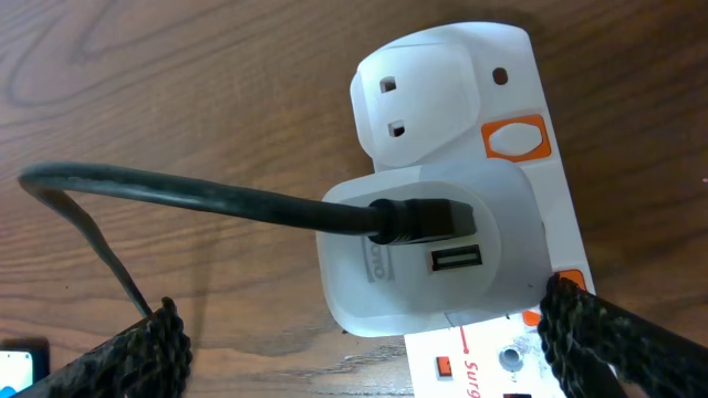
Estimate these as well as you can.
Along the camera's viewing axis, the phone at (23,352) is 27.1 centimeters out.
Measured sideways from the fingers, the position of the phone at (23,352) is 24.9 centimeters left.
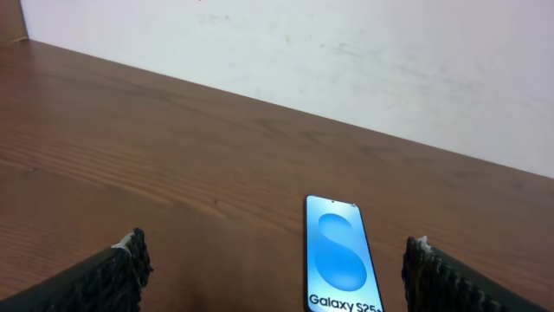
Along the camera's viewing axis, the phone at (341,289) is 26.6 centimeters out.
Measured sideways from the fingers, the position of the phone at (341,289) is 6.0 centimeters right.
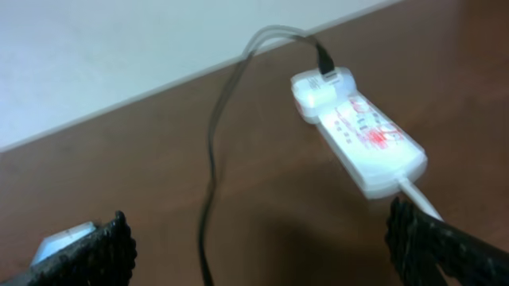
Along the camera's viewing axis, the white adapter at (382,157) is 24.0 centimeters out.
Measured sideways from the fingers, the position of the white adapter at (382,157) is 12.2 centimeters right.
